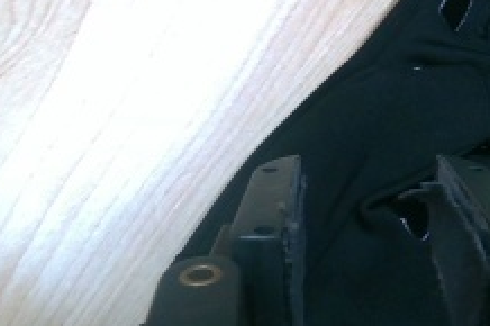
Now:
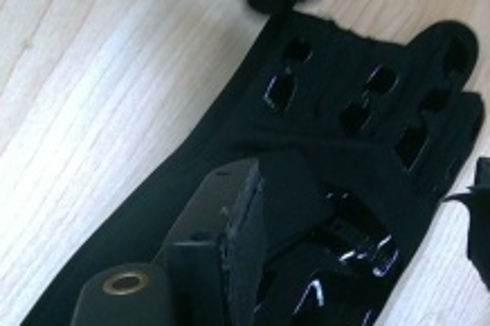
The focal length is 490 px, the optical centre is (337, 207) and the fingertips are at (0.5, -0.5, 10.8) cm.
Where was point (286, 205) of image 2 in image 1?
[460, 118]
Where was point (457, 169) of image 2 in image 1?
out of view
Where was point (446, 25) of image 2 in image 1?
out of view
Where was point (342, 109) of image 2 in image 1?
out of view
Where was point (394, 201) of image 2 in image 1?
out of view
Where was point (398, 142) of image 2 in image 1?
out of view
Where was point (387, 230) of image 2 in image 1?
out of view
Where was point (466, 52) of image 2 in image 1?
out of view
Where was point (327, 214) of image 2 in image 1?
out of view
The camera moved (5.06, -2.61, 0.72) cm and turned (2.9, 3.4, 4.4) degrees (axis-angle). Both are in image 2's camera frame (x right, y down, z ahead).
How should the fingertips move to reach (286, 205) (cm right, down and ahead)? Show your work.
Match in image 1: (460, 118)
Lens distortion: small
Corrected for the turn = (460, 118) rotated by (-2.9, -3.4, -4.4) degrees = (423, 136)
Shift in x = 423 - 286 = 137 px
Pixels from centre = 423 - 337 = 86 px
Depth = (focal length × move right - pixels from centre × move ahead) / shift = (490 × 5.06 - 86 × 0.72) / 137 = (2479.4 - 61.92) / 137 = 2417.48 / 137 = 17.6 cm
Right of the camera = (x - centre x) × depth / focal length = (286 - 337) × 17.6 / 490 = -1.8 cm
Down from the camera = (y - centre y) × depth / focal length = (205 - 207) × 17.6 / 490 = -0.1 cm
Offset = (right, down, depth) - fingertips = (-1.8, -0.1, 17.6) - (0.5, -0.5, 10.8) = (-2.3, 0.4, 6.8) cm
Is that point where the fingertips would close? no
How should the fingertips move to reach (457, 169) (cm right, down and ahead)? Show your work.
Match in image 1: out of view, so can't triangulate
Estimated depth ≈ 20.1 cm
Right of the camera = (x - centre x) × depth / focal length = (457 - 337) × 20.1 / 490 = 4.9 cm
Down from the camera = (y - centre y) × depth / focal length = (169 - 207) × 20.1 / 490 = -1.6 cm
Offset = (right, down, depth) - fingertips = (4.9, -1.6, 20.1) - (0.5, -0.5, 10.8) = (4.4, -1.1, 9.3) cm
Is that point where the fingertips would close? no
